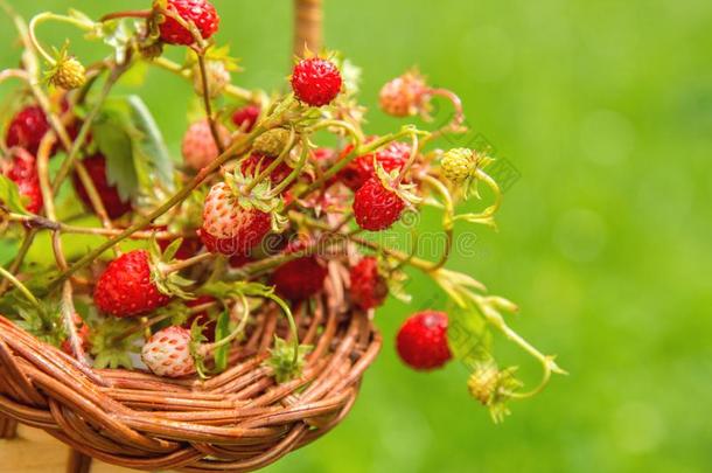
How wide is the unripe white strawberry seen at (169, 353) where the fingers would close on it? Around 0.4 inches
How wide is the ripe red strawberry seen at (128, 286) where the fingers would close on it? Around 0.5 inches
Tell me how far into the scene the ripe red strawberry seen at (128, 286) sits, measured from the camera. Around 13.7 inches
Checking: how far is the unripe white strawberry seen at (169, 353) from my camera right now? Around 13.5 inches
